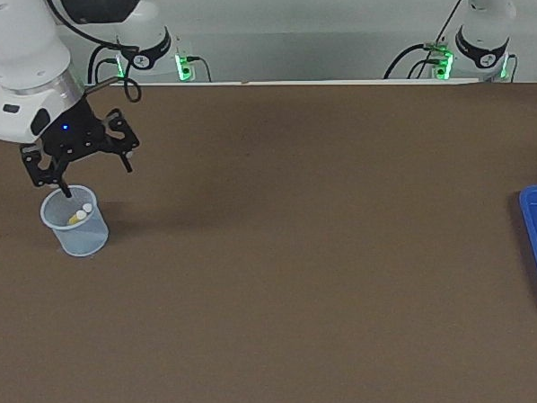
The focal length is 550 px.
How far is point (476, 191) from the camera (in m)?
1.08
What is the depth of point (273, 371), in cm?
87.2
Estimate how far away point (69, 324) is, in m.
0.91
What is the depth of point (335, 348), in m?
0.90
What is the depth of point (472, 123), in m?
1.18
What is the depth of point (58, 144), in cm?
71.6
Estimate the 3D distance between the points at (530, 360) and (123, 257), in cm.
71.1
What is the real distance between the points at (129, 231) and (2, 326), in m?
0.25
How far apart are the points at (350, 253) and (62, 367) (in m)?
0.51
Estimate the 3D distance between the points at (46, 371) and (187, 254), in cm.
28.4
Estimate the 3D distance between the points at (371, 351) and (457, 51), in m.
0.79
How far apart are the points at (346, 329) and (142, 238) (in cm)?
40.5
